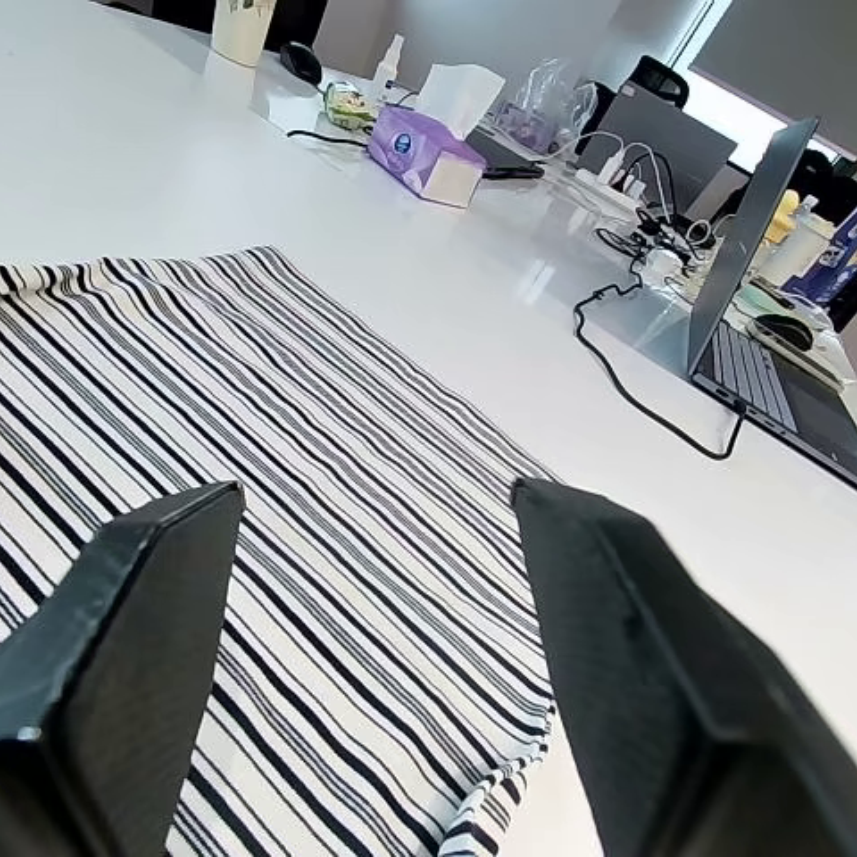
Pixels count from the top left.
- Quick check: is the purple tissue box @ (413, 143) less than 0.043 m wide? (yes/no)
- No
- With respect to the dark computer mouse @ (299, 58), is the laptop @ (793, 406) on the right or the left as seen in the photo?
- Right
- Given the purple tissue box @ (413, 143), is the laptop left or right of it in the image?
- Right
- Which is it in the photo: is the laptop up or down from the dark computer mouse?
- Down
- Using the purple tissue box @ (413, 143) as the anchor, which vertical direction in the image is the laptop? Answer up or down.
- Down
